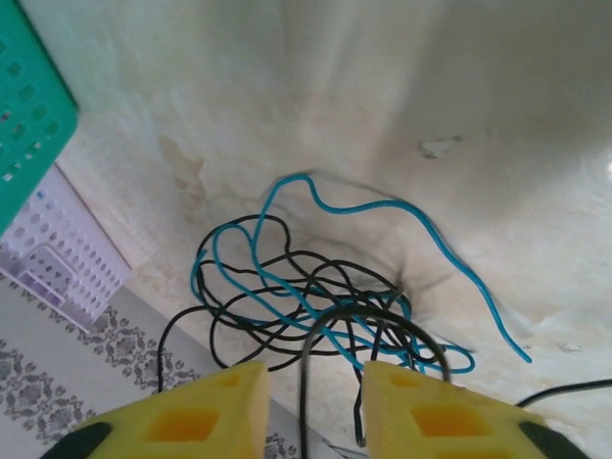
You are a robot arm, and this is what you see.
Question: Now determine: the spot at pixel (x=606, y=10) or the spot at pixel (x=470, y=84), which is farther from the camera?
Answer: the spot at pixel (x=470, y=84)

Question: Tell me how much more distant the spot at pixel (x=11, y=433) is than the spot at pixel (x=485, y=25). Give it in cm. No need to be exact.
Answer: about 52 centimetres

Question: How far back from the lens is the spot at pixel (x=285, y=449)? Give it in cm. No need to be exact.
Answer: about 67 centimetres

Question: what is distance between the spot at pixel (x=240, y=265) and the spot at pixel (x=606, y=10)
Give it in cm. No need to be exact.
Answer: about 21 centimetres

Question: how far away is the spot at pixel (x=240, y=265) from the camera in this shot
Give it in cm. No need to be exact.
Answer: about 24 centimetres

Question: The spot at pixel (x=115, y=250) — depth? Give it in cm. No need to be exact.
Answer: about 44 centimetres

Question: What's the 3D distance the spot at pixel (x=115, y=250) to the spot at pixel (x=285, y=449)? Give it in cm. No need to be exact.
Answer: about 45 centimetres

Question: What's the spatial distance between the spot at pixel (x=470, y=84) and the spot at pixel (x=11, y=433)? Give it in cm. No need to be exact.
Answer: about 77 centimetres

